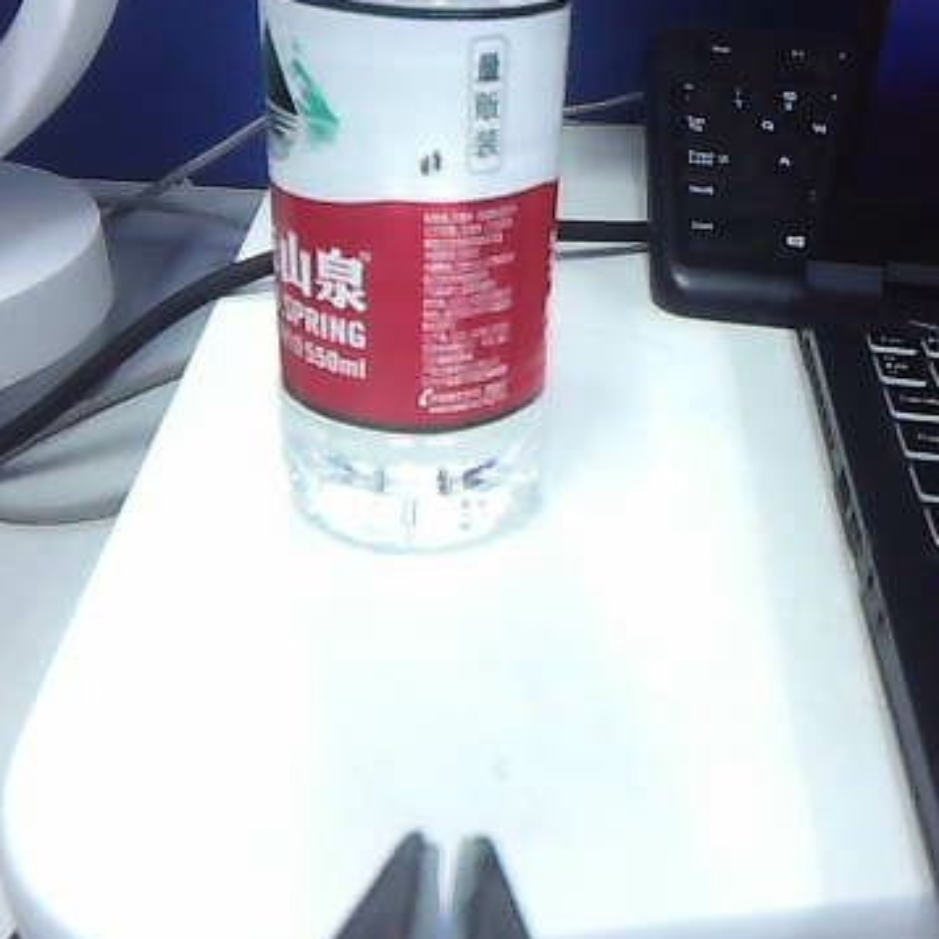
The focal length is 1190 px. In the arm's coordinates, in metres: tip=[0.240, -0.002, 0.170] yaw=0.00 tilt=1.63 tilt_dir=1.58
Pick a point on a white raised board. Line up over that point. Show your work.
White raised board: pixel (543, 708)
Going straight down, the gripper lands: below the image
Error right in the image ≈ 0.007 m
Error up in the image ≈ 0.118 m
Image right, in the arm's axes = (cos(yaw), sin(yaw)) = (cos(0.00), sin(0.00)) = (1.000, 0.000)
Image up, in the arm's axes = (-sin(yaw), cos(yaw)) = (0.000, 1.000)
Move = error right × image right + error up × image up = 0.007 × (1.000, 0.000) + 0.118 × (0.000, 1.000) = (0.007, 0.118) m
Target = tip + move = (0.240, -0.002) + (0.007, 0.118) = (0.247, 0.116) m
Distance to move = √(0.007² + 0.118²) = 0.118 m
Lined up already (within 0.02 m)? 0.118 ≥ 0.02, so no
